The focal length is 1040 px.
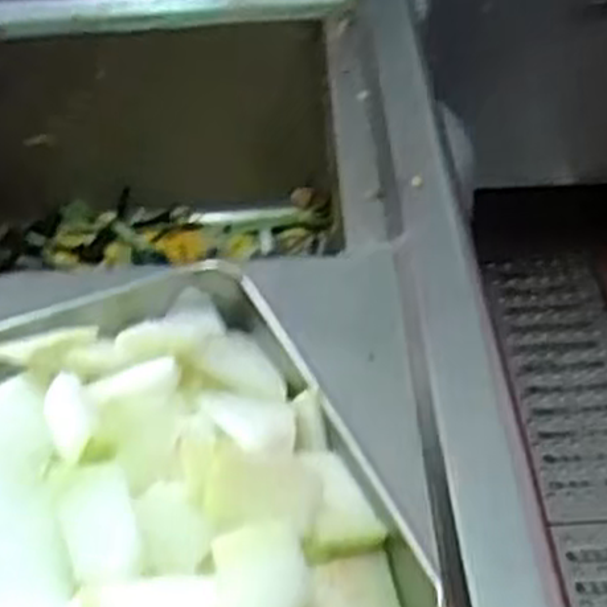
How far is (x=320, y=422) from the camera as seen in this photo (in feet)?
1.640

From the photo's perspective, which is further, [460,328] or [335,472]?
[460,328]

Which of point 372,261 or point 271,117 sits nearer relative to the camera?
point 372,261

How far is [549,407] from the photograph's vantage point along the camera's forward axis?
1641mm

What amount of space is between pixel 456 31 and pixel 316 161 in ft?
1.706

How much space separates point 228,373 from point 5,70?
1.703 feet

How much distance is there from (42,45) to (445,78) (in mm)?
786

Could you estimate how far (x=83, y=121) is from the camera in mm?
986

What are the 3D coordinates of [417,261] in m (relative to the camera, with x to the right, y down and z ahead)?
(0.072, -0.028, 0.665)

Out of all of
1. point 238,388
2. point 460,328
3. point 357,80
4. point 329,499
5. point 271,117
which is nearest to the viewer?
point 329,499

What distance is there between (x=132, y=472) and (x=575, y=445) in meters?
1.232

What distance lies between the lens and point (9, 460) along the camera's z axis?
1.488 ft

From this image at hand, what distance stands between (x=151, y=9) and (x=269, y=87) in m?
0.137

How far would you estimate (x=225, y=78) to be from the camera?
96.7 centimetres

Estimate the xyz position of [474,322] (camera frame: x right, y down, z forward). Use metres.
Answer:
(0.102, 0.010, 0.630)

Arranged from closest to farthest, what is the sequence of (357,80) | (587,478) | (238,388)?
(238,388)
(357,80)
(587,478)

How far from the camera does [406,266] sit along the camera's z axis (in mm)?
662

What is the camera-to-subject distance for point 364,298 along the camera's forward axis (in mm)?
639

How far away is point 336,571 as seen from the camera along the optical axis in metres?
0.444

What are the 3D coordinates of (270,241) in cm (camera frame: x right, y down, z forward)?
(-3.4, -6.3, 103.8)

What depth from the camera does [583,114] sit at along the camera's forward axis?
1.646 m

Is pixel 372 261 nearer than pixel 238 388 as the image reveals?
No

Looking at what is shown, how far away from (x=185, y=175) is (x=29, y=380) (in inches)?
22.86
